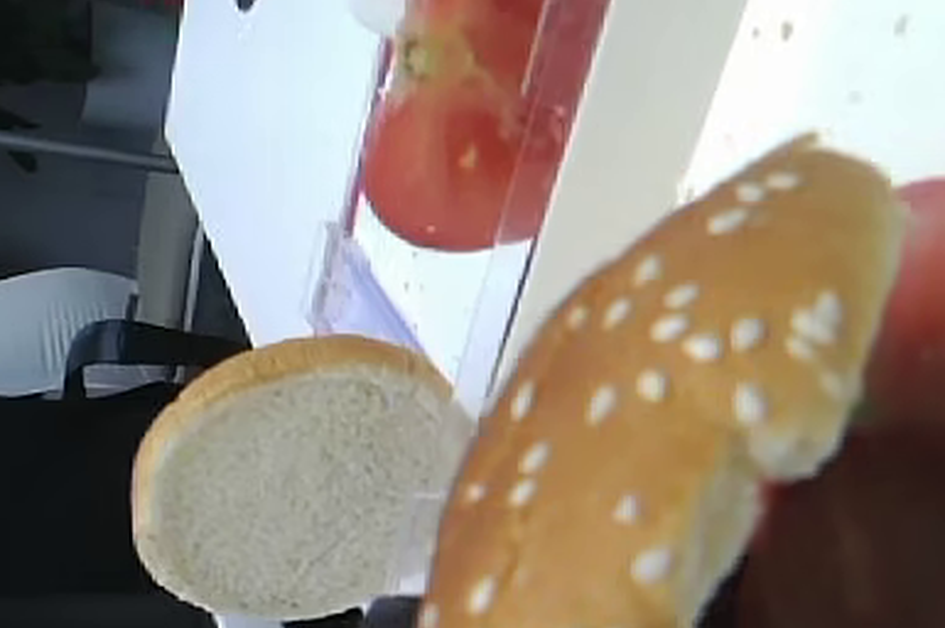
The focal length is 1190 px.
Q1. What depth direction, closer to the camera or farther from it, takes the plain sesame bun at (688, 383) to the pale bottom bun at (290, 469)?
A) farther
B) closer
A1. A) farther

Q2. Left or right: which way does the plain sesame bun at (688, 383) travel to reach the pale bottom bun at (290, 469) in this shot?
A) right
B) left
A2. B) left

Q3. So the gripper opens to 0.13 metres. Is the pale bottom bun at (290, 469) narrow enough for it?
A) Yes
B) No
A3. A) Yes

